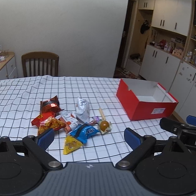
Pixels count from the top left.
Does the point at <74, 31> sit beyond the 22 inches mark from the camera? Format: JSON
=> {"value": true}
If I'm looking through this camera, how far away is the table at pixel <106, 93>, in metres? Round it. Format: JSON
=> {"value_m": 0.61}
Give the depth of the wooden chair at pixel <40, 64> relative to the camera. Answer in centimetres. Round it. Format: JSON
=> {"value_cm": 109}
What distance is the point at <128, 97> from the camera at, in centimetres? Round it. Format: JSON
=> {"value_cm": 49}
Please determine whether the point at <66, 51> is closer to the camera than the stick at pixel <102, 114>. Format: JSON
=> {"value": false}
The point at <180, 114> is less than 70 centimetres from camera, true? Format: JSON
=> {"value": false}
